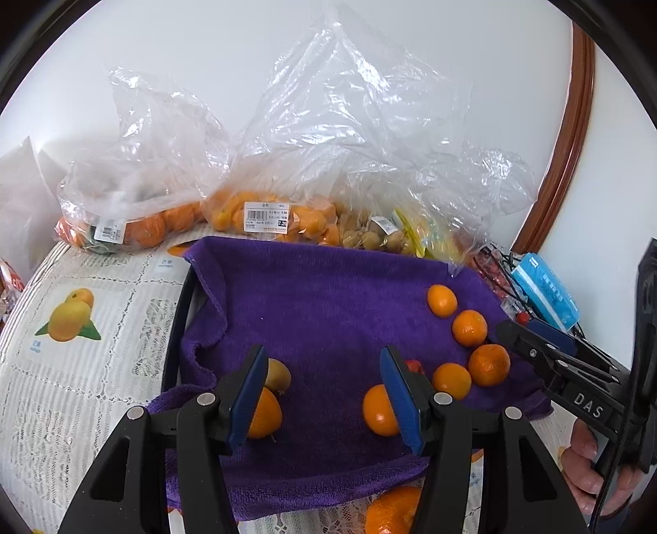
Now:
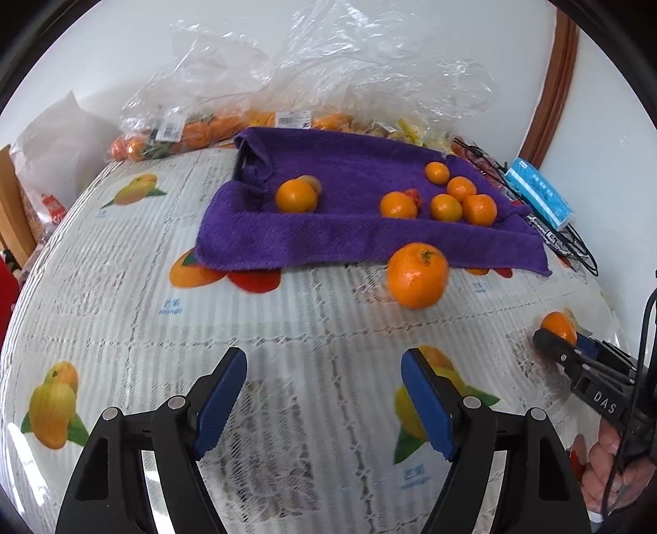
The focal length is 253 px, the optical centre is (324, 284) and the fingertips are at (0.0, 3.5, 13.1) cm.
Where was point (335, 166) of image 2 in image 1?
[314, 304]
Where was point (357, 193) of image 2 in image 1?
[339, 365]
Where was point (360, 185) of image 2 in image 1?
[345, 344]
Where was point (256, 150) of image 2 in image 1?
[206, 288]
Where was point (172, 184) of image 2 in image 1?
[108, 318]
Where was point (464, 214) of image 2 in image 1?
[473, 380]
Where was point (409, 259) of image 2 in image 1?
[393, 528]
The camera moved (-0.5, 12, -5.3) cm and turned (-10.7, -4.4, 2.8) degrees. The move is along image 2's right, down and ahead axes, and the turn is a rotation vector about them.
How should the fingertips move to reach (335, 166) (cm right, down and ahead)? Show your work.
In image 1: (314, 304)
Lens distortion: too large to triangulate
Estimated depth ≈ 28.6 cm
Right of the camera ≈ 1.3 cm
Down from the camera ≈ -14.5 cm
Offset = (right, down, depth) - fingertips = (1.3, -14.5, 28.6) - (0.0, 3.5, 13.1) = (1.3, -18.0, 15.5) cm
Between the fingers? no
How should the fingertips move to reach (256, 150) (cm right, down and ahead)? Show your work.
In image 1: (206, 288)
Lens distortion: too large to triangulate
Estimated depth ≈ 24.4 cm
Right of the camera ≈ -7.6 cm
Down from the camera ≈ -14.8 cm
Offset = (right, down, depth) - fingertips = (-7.6, -14.8, 24.4) - (0.0, 3.5, 13.1) = (-7.6, -18.3, 11.3) cm
Between the fingers? no
